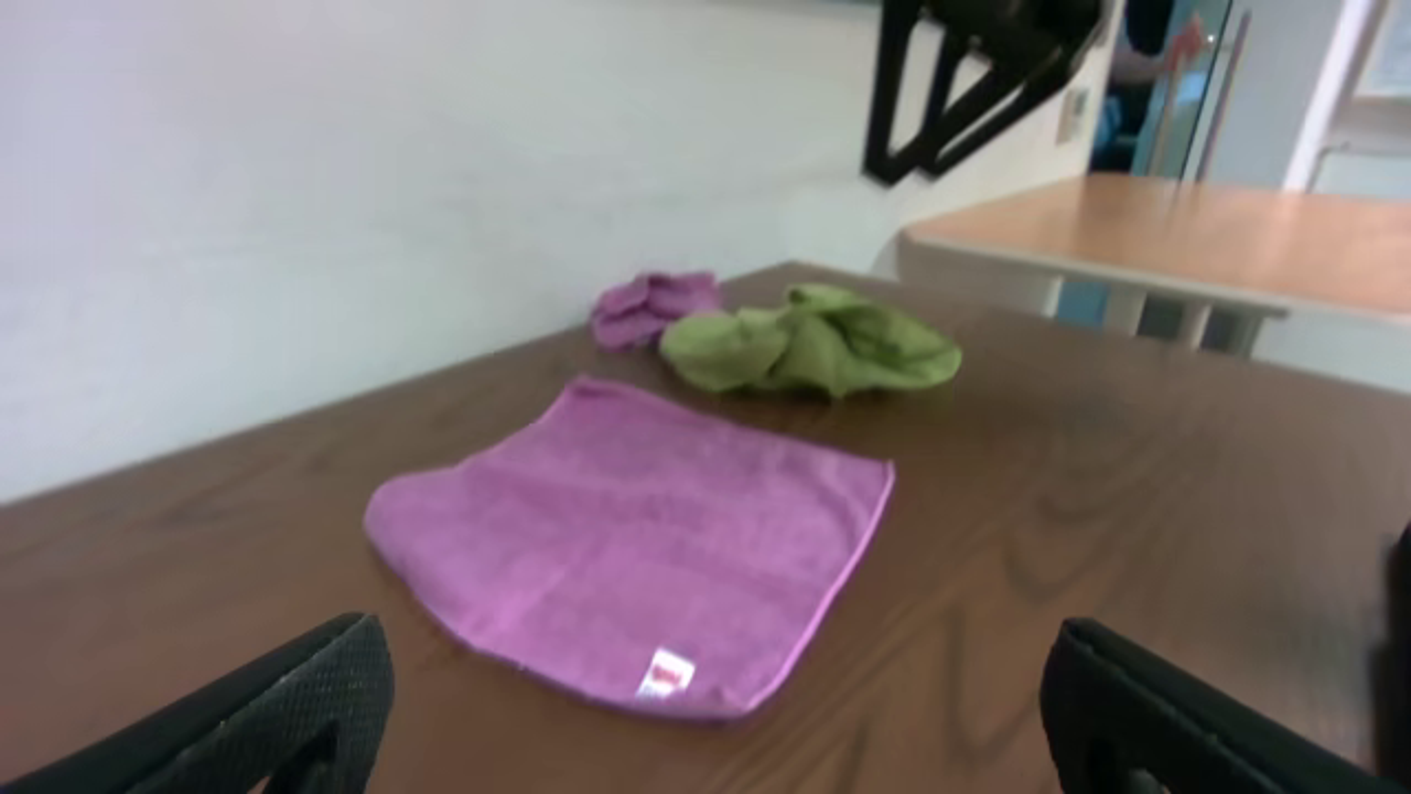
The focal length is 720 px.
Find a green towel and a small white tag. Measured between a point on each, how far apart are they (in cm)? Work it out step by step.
Green towel: at (834, 342), depth ~ 70.6 cm
Small white tag: at (669, 673), depth ~ 36.1 cm
Gap in the image plane ~ 24.0 cm
Depth gap = 70.6 - 36.1 = 34.5 cm
Distance = sqrt(gap in the image plane**2 + depth gap**2) = sqrt(24.0**2 + 34.5**2) = 42.0 cm
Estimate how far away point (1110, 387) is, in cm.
72.6
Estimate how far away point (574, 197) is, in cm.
81.1
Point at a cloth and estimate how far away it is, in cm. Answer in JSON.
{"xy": [649, 530], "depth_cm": 47.0}
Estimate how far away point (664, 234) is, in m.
0.93
